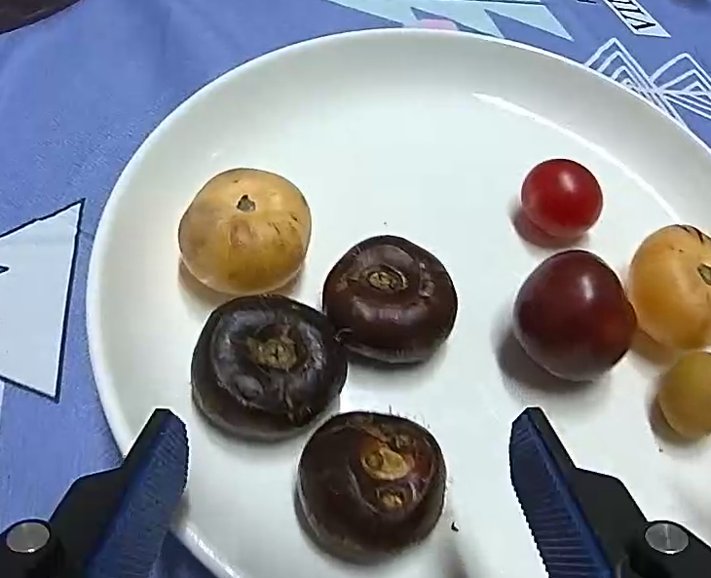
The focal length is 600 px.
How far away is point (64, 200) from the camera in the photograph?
23.1 centimetres

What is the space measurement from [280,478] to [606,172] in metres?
0.191

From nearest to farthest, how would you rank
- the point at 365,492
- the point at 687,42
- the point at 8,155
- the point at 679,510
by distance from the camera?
the point at 365,492 → the point at 679,510 → the point at 8,155 → the point at 687,42

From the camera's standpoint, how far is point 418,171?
0.798 feet

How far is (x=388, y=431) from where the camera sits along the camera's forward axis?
0.154m

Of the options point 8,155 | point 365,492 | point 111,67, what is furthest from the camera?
point 111,67

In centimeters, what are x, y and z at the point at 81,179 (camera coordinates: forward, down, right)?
(23.9, -4.7, -12.0)

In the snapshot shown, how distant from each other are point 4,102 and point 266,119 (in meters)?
0.159

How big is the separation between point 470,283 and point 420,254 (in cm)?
3.2

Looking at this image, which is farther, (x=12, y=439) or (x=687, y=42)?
(x=687, y=42)

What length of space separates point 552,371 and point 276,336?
0.278 ft

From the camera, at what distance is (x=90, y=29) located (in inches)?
12.42

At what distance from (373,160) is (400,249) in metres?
0.068

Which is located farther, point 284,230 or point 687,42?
point 687,42

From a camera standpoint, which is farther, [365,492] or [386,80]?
[386,80]

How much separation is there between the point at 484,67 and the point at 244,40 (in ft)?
0.445

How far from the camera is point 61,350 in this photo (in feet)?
0.625

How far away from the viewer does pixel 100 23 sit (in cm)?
32.1

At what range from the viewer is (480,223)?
0.230 meters

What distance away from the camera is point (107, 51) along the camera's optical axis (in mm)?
301

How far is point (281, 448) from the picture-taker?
16.9 centimetres

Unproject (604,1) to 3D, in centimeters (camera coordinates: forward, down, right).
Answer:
(39.2, -21.8, 19.1)

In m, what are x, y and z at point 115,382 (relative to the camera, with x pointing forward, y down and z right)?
(0.147, 0.025, -0.063)
